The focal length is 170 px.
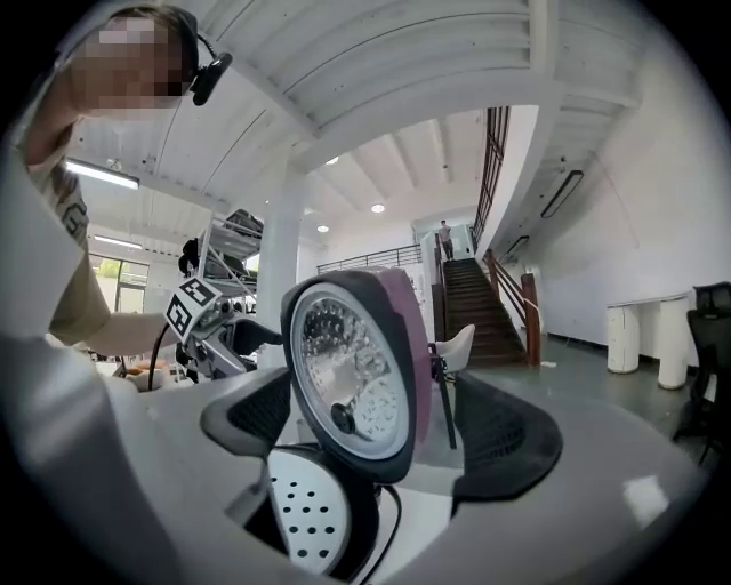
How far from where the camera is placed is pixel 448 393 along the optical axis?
871 millimetres

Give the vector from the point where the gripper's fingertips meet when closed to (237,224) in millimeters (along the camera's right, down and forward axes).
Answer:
(-1075, -567, 1047)

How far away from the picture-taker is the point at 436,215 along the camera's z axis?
6116mm

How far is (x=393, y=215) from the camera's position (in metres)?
6.771

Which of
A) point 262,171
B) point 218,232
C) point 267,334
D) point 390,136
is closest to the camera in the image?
point 267,334

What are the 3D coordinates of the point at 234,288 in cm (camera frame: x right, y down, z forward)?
(-110.9, 0.8, 120.1)

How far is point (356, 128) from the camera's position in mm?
1107

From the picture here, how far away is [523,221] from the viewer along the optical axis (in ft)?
8.090

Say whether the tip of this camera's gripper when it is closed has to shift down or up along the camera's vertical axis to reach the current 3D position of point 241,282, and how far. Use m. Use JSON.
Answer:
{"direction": "up", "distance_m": 0.091}

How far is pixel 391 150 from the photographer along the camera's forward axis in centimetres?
440.9

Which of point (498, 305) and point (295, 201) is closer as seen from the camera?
point (295, 201)

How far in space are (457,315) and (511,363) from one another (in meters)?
1.410

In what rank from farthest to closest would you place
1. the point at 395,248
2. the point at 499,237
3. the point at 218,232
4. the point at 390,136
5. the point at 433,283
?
the point at 395,248 → the point at 390,136 → the point at 499,237 → the point at 433,283 → the point at 218,232

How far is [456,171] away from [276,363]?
7.310 metres

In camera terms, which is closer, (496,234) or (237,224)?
(237,224)

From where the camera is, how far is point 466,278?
4262 mm

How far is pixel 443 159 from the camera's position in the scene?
466.9 cm

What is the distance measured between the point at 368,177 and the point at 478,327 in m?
5.613

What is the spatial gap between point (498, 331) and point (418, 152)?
17.734ft

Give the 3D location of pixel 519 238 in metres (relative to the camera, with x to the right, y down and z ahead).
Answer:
(3.333, -1.103, 3.056)

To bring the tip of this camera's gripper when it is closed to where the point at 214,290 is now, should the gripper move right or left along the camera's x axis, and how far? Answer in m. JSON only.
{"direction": "left", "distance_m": 0.270}

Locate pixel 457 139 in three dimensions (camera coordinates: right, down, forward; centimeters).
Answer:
(259.4, -437.8, 383.5)

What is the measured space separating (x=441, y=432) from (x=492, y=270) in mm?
3949

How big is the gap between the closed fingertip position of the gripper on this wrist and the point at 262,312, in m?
1.344

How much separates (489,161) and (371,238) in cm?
524.3

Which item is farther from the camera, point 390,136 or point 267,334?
point 390,136

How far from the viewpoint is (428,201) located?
6.158m
